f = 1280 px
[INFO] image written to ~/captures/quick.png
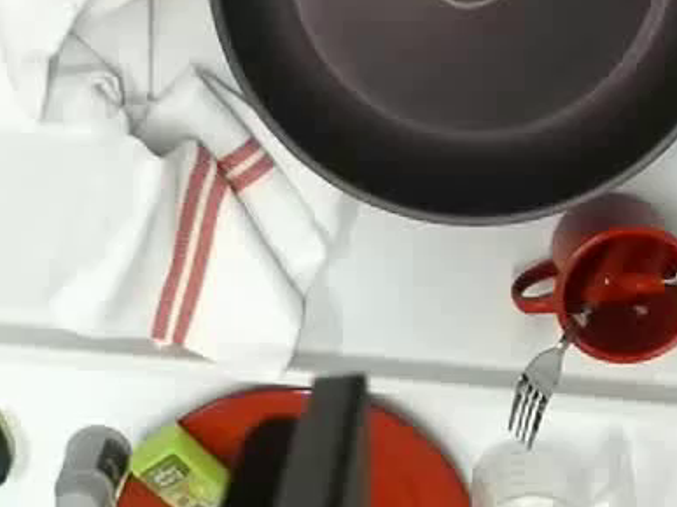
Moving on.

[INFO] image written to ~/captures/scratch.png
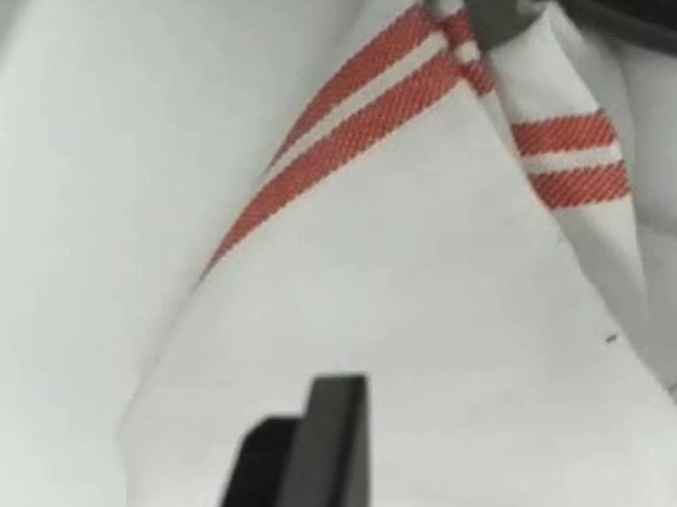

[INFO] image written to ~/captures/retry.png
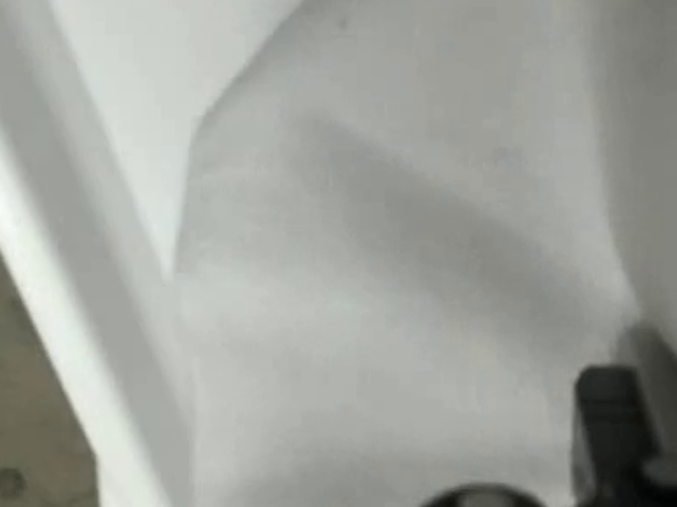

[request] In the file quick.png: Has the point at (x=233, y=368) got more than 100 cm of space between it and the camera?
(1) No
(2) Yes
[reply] 1
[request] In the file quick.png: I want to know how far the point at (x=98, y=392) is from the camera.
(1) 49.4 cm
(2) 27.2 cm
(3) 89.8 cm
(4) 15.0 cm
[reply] 3
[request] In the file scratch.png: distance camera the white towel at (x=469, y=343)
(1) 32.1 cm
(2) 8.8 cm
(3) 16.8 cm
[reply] 1
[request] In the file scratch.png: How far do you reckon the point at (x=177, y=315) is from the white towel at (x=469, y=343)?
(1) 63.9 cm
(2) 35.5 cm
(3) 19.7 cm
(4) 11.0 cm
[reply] 4
